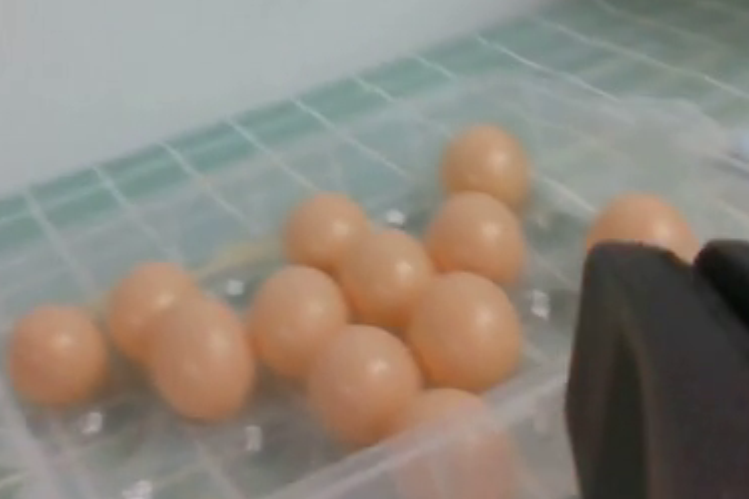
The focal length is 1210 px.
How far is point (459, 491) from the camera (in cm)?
39.5
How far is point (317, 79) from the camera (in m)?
0.825
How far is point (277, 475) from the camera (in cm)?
45.5
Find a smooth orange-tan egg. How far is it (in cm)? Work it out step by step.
Location: (473, 231)
Edges: (430, 225), (526, 245)
Apparent size = √((526 - 430)² + (245 - 225)²) = 98 px
Real size ≈ 4.2 cm
Depth = focal length × real size / apparent size = 1210 × 4.2 / 98 = 51.9 cm
